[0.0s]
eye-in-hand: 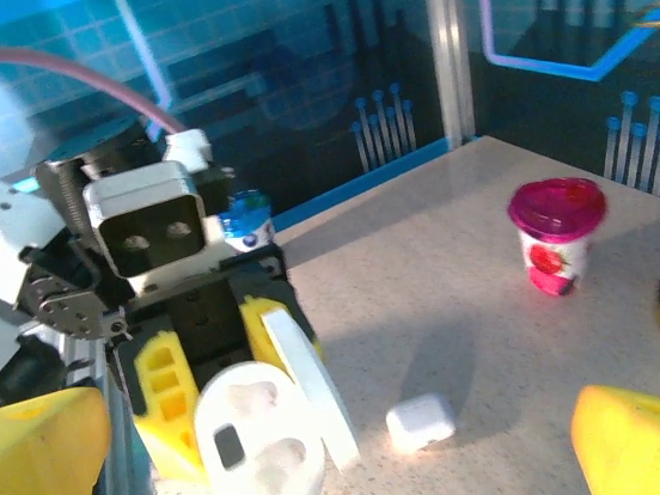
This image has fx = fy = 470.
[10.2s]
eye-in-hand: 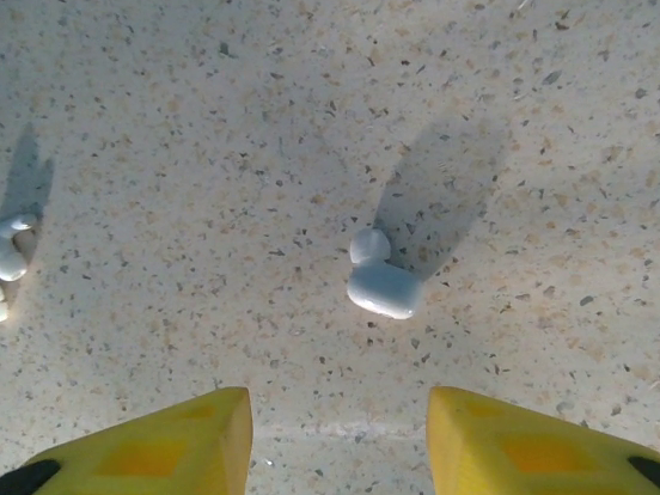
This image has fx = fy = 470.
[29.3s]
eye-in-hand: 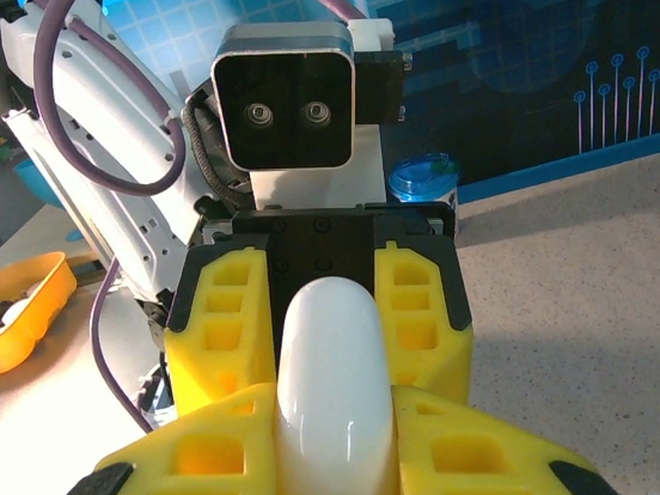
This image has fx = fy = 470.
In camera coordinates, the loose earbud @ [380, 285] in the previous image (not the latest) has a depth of 0.129 meters.
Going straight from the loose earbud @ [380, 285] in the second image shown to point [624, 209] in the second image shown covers 0.065 meters.
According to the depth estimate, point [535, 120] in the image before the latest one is 0.121 meters from the camera.
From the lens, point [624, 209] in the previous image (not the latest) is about 0.117 meters away.
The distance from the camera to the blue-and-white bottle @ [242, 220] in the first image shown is 0.644 meters.
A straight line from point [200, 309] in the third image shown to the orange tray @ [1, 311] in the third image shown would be 0.827 meters long.
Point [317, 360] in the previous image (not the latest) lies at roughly 0.154 meters from the camera.
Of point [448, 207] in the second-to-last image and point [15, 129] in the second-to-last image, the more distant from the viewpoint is point [15, 129] in the second-to-last image.
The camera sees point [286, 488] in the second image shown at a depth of 0.165 meters.
